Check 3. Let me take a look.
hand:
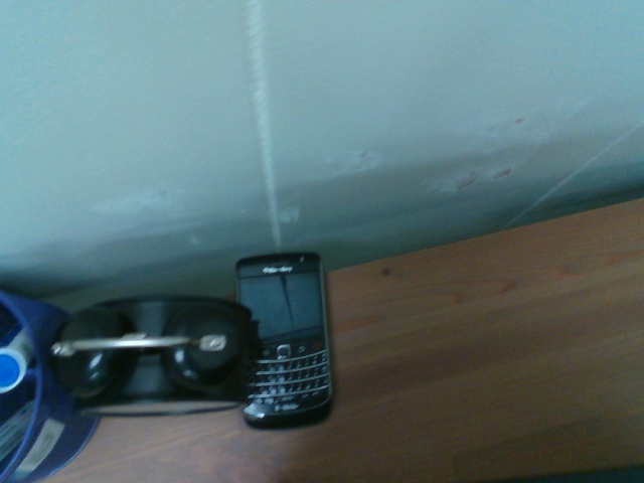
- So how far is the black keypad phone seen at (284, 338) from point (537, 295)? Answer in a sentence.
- In the real scene, the black keypad phone seen at (284, 338) and point (537, 295) are separated by 17.4 cm, point to point.
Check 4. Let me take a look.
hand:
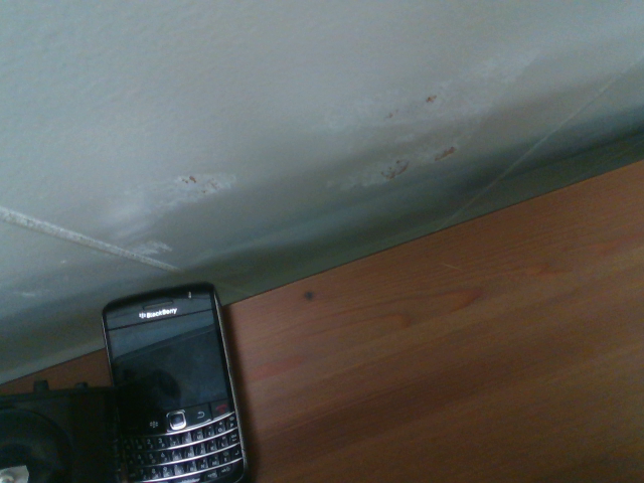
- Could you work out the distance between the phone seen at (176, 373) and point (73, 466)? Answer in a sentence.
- From the phone seen at (176, 373) to point (73, 466) it is 8.0 cm.
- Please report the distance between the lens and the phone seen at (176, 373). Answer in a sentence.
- By my estimate, the phone seen at (176, 373) is 29.8 cm from the camera.
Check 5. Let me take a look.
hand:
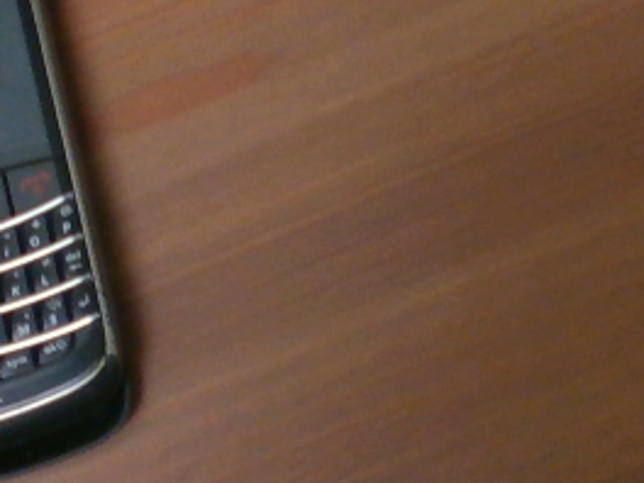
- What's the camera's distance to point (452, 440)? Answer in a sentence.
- Measured from the camera, point (452, 440) is 26.6 cm away.
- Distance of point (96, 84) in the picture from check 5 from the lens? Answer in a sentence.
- The depth at point (96, 84) in the picture from check 5 is 27.4 cm.
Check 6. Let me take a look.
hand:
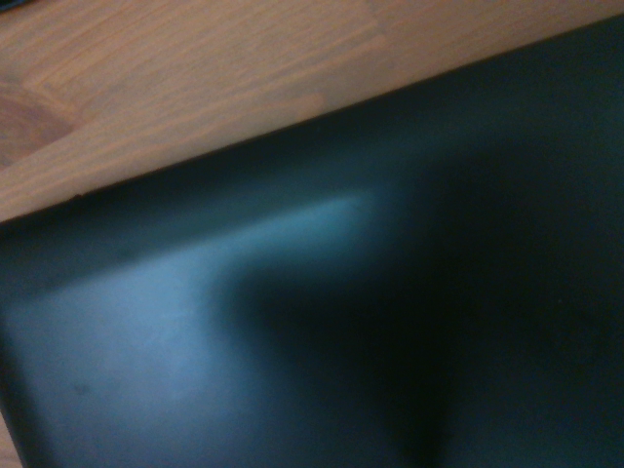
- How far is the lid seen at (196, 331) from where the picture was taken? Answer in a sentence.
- Measured from the camera, the lid seen at (196, 331) is 16.8 cm away.
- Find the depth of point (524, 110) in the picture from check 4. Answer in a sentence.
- The camera's distance to point (524, 110) in the picture from check 4 comes out to 26.7 cm.
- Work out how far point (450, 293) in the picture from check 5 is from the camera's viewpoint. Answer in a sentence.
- Point (450, 293) in the picture from check 5 appears at a camera distance of 26.7 cm.
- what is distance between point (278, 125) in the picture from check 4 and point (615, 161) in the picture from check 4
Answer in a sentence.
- Going straight from point (278, 125) in the picture from check 4 to point (615, 161) in the picture from check 4 covers 39.2 cm.
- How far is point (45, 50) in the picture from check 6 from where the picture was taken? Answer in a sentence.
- Point (45, 50) in the picture from check 6 lies at roughly 18.8 cm from the camera.
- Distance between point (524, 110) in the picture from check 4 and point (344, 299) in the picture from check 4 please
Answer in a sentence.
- Going straight from point (524, 110) in the picture from check 4 to point (344, 299) in the picture from check 4 covers 12.6 cm.
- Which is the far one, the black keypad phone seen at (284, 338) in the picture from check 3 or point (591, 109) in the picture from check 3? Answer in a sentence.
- Seen from the camera, of the black keypad phone seen at (284, 338) in the picture from check 3 and point (591, 109) in the picture from check 3 the further one is the black keypad phone seen at (284, 338) in the picture from check 3.
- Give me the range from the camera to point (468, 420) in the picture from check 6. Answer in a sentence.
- Point (468, 420) in the picture from check 6 appears at a camera distance of 16.7 cm.
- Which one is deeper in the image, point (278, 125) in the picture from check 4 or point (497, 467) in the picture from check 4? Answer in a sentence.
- Between point (278, 125) in the picture from check 4 and point (497, 467) in the picture from check 4, the one that lies farther from the camera is point (497, 467) in the picture from check 4.
